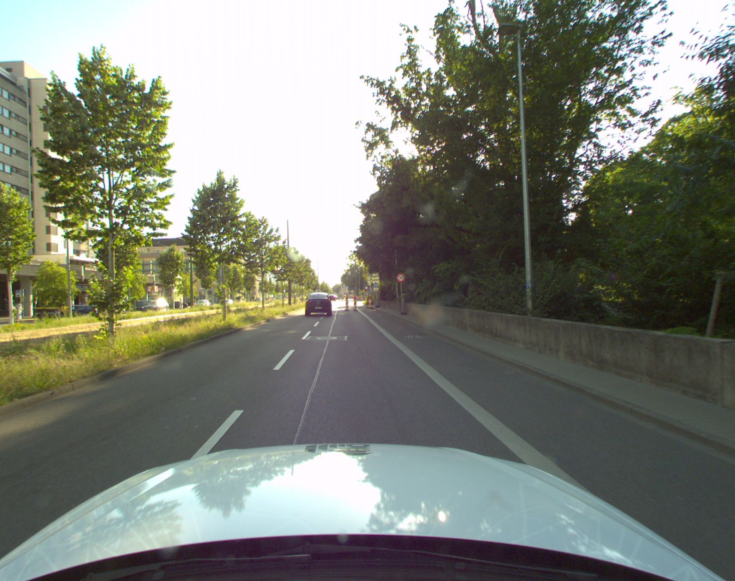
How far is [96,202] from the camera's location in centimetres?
1015

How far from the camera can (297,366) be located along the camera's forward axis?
8526mm

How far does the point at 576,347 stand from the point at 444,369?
2561 millimetres

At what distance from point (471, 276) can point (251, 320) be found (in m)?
11.7

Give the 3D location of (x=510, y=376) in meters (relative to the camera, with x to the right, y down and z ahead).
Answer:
(2.57, 1.55, 7.59)

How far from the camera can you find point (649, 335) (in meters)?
6.34

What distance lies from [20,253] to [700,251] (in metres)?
27.0

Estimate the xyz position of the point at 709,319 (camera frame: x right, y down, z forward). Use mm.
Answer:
(6267, 533, 8013)

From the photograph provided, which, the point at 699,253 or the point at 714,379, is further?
the point at 699,253

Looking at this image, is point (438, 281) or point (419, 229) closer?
point (438, 281)

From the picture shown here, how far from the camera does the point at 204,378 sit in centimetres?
715

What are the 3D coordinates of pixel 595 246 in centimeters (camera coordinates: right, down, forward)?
(713, -136, 1340)

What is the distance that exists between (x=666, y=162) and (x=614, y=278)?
11.1 ft

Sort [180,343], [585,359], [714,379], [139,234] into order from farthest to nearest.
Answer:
[180,343] > [139,234] > [585,359] > [714,379]

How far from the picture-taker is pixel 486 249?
16.4 m

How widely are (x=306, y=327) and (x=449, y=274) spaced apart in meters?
8.61

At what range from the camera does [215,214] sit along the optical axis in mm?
18761

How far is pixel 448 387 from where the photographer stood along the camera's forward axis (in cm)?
684

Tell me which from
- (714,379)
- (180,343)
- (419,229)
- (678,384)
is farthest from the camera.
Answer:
(419,229)

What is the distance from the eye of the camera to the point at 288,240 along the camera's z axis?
44620 millimetres

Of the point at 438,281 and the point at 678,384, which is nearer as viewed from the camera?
the point at 678,384

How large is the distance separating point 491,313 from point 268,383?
8.01 meters

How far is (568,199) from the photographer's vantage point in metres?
13.8
